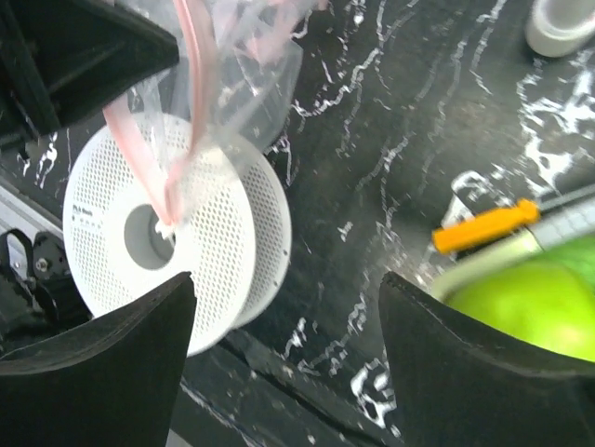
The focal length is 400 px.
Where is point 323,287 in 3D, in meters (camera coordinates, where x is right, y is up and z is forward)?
(0.022, -0.054, 0.341)

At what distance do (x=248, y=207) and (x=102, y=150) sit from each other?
0.478 ft

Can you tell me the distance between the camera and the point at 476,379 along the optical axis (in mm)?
71

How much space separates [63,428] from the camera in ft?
0.21

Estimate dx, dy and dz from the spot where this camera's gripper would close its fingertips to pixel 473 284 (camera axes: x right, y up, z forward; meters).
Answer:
(0.094, -0.011, 0.057)

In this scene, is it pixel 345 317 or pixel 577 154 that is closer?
pixel 577 154

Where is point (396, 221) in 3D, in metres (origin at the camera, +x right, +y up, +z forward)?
(0.076, 0.002, 0.312)

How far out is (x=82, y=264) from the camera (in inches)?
14.00

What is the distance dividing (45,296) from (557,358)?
428mm

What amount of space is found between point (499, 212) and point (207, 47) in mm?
211

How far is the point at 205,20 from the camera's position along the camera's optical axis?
18.9 centimetres

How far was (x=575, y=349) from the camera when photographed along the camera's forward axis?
0.539ft

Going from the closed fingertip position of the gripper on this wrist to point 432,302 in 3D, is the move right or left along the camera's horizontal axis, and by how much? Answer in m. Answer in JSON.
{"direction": "right", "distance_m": 0.041}

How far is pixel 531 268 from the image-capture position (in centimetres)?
19.0

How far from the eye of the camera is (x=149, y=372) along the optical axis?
0.10 metres

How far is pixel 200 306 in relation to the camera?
1.018 feet

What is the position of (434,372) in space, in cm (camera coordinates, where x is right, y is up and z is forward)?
(3.1, -3.4, 9.1)

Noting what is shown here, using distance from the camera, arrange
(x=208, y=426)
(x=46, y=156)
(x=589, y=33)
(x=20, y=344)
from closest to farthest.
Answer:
(x=589, y=33)
(x=20, y=344)
(x=208, y=426)
(x=46, y=156)

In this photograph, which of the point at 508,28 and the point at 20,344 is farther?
the point at 20,344

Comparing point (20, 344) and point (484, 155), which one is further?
point (20, 344)

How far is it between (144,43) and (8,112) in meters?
0.07

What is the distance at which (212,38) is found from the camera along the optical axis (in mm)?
196

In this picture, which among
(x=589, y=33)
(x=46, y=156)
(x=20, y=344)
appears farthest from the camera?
(x=46, y=156)

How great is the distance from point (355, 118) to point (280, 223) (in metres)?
0.11

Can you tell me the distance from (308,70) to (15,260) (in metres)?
0.43

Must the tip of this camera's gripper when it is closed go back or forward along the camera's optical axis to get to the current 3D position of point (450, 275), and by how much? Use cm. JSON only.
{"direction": "forward", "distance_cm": 7.3}

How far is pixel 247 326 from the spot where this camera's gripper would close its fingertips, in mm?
242
